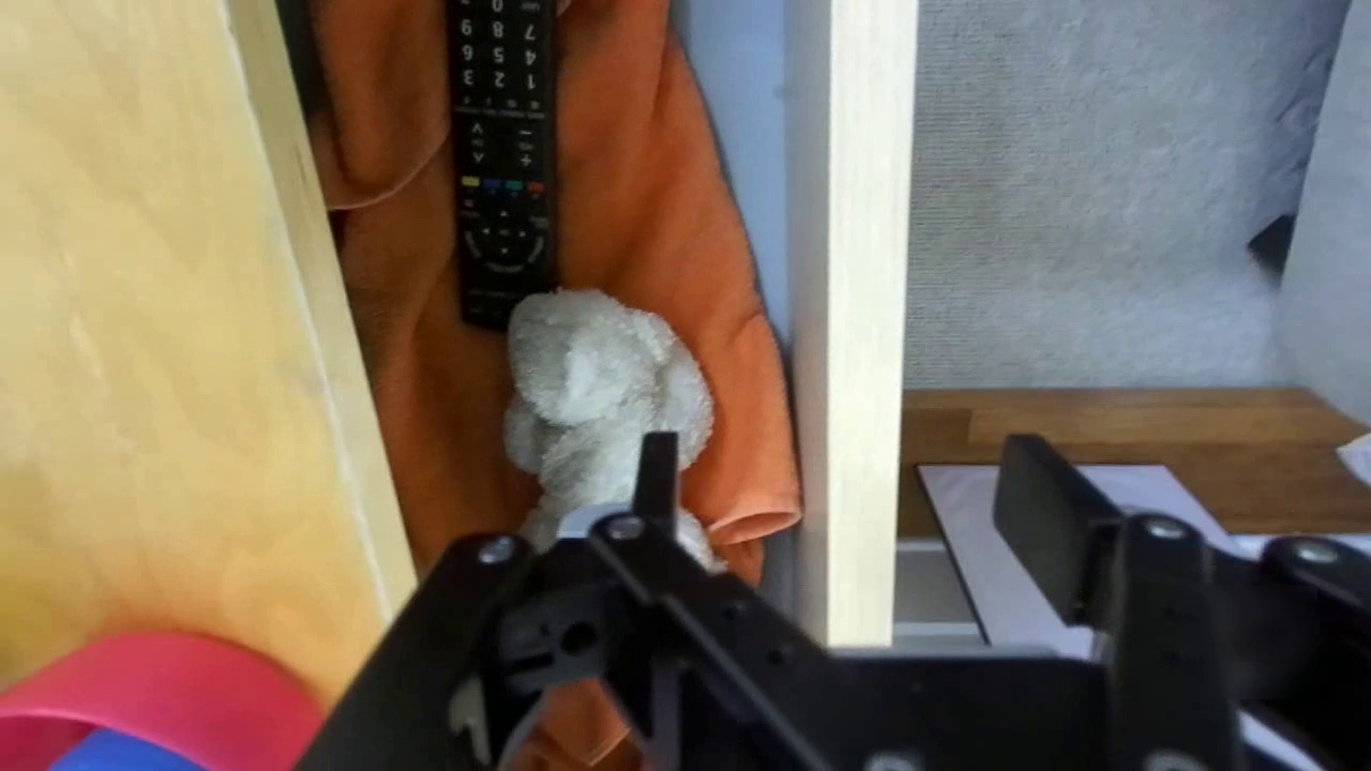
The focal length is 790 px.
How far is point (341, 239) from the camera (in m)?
0.397
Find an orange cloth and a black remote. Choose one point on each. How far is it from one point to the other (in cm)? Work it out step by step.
Orange cloth: pixel (686, 215), depth ~ 40.1 cm
Black remote: pixel (503, 161), depth ~ 37.7 cm
Offset in the image plane ~ 9.0 cm
Depth offset = 40.1 - 37.7 = 2.4 cm
Total distance = sqrt(offset in the image plane**2 + depth offset**2) = sqrt(9.0**2 + 2.4**2) = 9.3 cm
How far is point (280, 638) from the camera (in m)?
0.255
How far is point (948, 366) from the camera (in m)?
1.103
